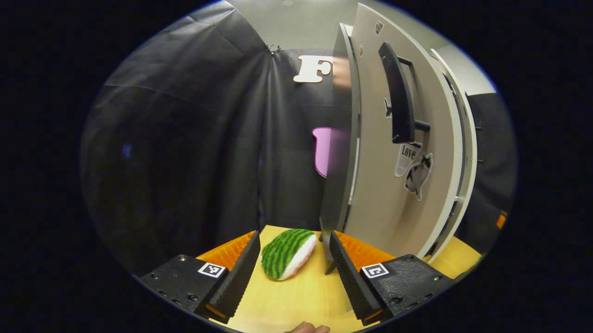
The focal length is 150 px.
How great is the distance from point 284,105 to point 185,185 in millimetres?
735

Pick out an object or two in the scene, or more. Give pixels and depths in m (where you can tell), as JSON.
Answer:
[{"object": "green striped watermelon toy", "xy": [287, 253], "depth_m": 0.375}, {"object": "table", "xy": [296, 300]}]

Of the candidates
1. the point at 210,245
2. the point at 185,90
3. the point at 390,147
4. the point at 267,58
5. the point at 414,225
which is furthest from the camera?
the point at 267,58

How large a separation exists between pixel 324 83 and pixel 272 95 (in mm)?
341

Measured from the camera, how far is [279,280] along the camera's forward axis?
359 mm

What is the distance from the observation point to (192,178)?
41.4 centimetres

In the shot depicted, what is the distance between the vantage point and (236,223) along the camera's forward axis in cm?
71.2

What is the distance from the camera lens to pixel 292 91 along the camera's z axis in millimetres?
820

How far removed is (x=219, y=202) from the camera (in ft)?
1.971

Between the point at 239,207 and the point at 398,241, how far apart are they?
2.469 ft

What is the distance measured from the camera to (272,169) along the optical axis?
2.857ft

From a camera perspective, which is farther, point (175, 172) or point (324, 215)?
point (324, 215)

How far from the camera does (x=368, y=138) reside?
0.901ft

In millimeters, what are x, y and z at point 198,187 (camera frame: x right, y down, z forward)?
(-356, 78, 452)

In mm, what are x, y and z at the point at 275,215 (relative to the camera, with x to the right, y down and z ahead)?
(-136, 342, 899)

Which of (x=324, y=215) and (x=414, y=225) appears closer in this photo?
(x=414, y=225)

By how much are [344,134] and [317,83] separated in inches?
24.86

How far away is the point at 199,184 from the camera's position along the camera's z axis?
0.452 m
